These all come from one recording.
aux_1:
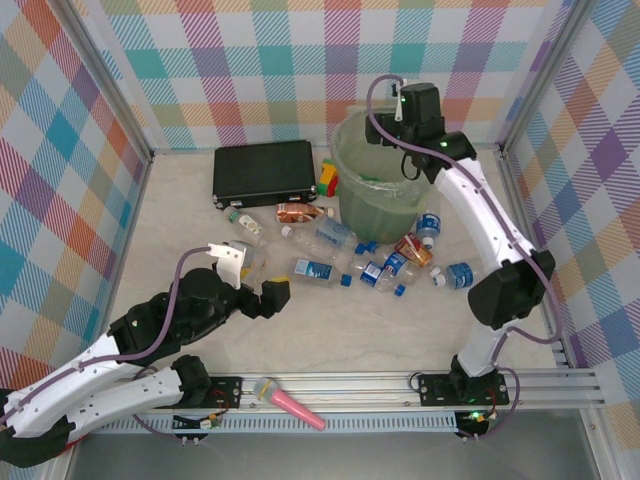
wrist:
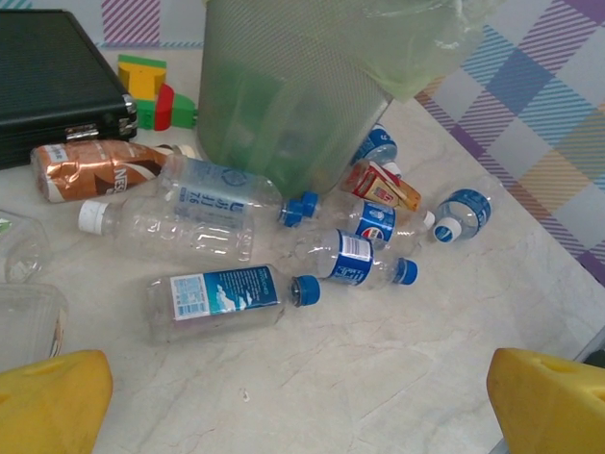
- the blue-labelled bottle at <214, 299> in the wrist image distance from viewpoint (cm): 32.2
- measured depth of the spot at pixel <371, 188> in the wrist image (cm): 48.3
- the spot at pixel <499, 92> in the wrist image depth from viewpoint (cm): 73.8
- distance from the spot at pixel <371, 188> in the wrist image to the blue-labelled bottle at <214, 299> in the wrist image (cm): 25.5
